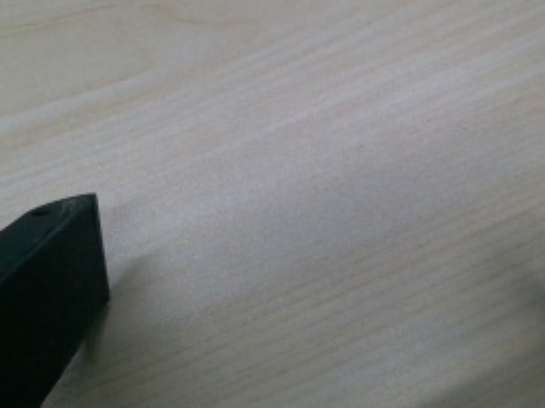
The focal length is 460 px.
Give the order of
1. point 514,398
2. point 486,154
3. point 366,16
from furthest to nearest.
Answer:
point 366,16 → point 486,154 → point 514,398

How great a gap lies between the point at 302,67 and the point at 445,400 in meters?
0.09

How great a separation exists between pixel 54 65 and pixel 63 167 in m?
0.03

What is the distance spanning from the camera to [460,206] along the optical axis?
105 mm

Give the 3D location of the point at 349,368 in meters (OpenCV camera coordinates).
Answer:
(0.015, 0.032, 0.091)

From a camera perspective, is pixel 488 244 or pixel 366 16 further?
pixel 366 16

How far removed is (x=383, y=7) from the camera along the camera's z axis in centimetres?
13.2

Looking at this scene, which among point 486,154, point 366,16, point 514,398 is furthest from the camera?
point 366,16

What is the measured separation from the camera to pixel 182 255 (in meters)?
0.10

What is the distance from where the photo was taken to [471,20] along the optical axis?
129 mm

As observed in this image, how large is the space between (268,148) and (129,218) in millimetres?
36

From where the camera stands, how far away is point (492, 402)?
0.09 metres

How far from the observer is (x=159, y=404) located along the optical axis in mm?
91

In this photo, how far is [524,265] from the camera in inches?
3.86

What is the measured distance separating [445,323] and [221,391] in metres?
0.05

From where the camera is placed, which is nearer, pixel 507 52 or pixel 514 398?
pixel 514 398

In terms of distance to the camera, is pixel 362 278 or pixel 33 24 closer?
pixel 362 278

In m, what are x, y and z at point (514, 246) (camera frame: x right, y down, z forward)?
(0.053, 0.009, 0.100)

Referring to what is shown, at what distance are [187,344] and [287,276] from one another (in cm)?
2.5

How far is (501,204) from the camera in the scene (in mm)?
104

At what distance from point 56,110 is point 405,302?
0.10 metres

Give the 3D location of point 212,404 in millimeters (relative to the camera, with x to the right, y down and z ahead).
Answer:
(-11, 38, 90)

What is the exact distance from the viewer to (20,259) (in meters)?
0.06
